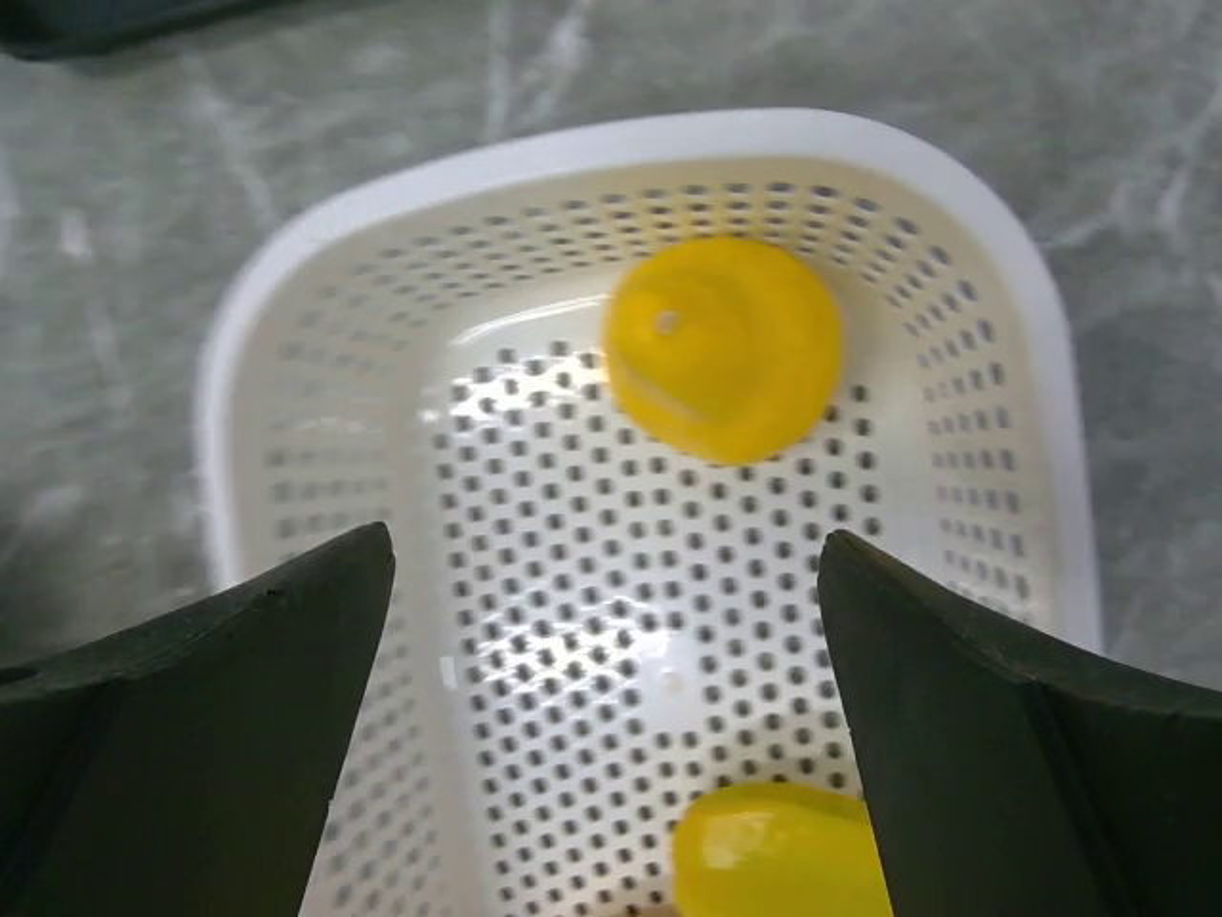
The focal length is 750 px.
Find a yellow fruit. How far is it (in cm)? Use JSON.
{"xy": [722, 348], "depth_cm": 19.4}
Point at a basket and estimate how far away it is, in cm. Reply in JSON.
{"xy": [604, 650], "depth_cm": 29.2}
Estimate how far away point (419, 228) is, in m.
0.212
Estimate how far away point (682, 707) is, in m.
0.288
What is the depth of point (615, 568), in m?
0.288
